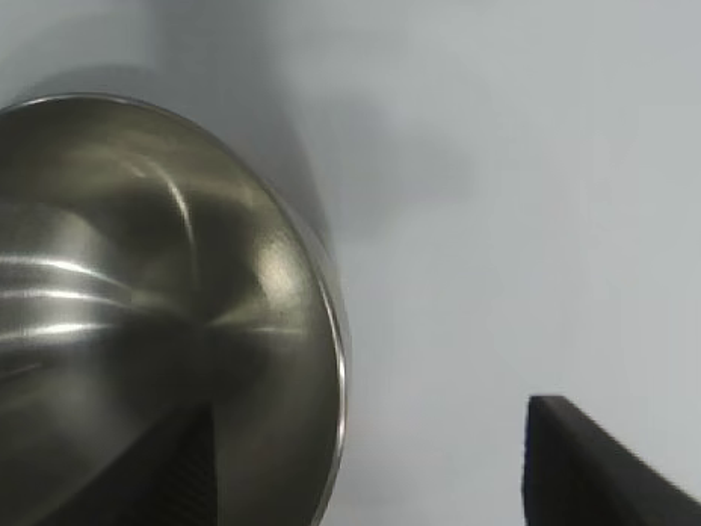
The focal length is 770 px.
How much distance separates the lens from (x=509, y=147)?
1.064 ft

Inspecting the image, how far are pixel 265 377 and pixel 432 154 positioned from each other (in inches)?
4.86

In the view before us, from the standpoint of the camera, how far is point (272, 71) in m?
0.348

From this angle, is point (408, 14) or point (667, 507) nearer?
point (667, 507)

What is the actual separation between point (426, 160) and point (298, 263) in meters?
0.072

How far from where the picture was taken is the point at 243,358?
0.351 m

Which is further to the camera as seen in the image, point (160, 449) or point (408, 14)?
point (408, 14)

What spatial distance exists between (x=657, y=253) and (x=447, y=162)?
92 mm

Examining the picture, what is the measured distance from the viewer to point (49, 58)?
1.231ft

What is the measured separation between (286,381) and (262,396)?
0.014 meters

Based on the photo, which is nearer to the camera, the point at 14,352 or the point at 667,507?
the point at 667,507

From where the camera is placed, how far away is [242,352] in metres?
0.351

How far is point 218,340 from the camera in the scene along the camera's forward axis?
1.162 ft

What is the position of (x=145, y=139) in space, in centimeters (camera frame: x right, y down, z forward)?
(-8.4, -5.1, 31.8)

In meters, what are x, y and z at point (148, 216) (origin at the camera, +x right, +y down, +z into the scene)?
(-0.092, -0.021, 0.355)

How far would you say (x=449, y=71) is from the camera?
329mm

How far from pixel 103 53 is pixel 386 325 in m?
0.185

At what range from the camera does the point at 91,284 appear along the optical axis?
0.359 meters

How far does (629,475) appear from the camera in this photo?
0.093 meters

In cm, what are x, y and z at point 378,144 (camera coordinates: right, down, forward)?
(1.2, -5.2, 33.8)

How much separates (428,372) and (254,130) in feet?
0.438
